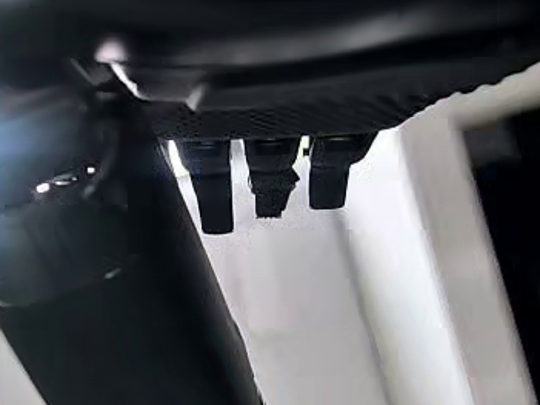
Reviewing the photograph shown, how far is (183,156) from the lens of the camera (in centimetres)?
11.6

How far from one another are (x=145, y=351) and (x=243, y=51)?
0.040m

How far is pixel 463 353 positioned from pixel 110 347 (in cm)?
31.5

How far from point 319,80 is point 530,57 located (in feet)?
0.074

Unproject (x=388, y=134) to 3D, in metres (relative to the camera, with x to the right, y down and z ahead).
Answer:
(0.085, -0.048, 0.368)

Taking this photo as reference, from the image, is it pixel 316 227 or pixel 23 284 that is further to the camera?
pixel 316 227

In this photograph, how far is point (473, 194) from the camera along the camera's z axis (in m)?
0.334

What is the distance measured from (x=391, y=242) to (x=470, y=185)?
0.133m

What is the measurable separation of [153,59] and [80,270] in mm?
27

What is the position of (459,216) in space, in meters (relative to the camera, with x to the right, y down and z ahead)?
(0.124, 0.011, 0.333)

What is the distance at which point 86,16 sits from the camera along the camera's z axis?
4.8 cm

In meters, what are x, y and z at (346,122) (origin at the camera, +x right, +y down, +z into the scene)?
(0.012, -0.012, 0.079)

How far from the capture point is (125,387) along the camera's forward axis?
61mm

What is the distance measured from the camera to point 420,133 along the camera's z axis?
342mm

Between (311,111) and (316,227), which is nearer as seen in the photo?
(311,111)

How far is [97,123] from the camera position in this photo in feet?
0.180

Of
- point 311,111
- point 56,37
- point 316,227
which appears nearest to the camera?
point 56,37

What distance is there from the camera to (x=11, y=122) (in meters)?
0.052

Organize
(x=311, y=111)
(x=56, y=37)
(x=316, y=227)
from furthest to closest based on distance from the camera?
(x=316, y=227)
(x=311, y=111)
(x=56, y=37)

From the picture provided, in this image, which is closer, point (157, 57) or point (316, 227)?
point (157, 57)

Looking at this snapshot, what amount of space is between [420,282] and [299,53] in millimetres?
353

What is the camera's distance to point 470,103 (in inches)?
15.17

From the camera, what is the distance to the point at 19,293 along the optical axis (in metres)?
0.054
